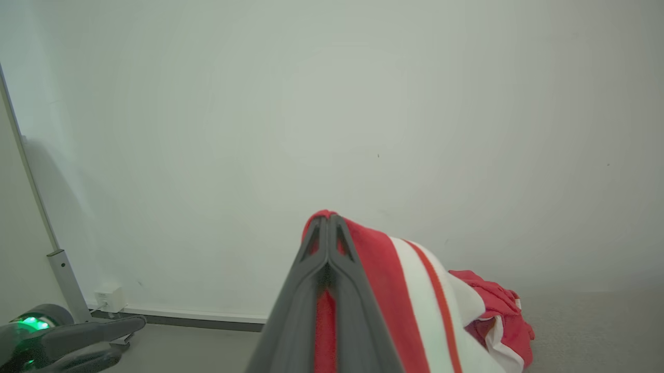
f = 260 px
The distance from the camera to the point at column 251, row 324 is 877 millimetres.
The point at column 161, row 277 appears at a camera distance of 897 millimetres.
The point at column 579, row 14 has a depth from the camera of 494 millimetres.
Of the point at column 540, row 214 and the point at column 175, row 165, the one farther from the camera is the point at column 175, row 165.
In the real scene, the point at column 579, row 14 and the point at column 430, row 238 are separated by 589 millimetres, point to point.
